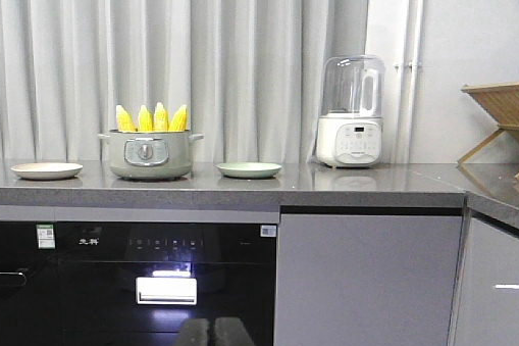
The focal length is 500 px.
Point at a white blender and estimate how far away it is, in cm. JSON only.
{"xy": [352, 113], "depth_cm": 168.9}
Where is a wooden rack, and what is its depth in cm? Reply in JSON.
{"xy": [503, 113], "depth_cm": 166.4}
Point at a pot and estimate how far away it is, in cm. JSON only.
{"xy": [150, 154], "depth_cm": 136.3}
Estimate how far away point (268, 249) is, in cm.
133.6
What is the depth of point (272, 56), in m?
1.831
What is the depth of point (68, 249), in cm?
135.0
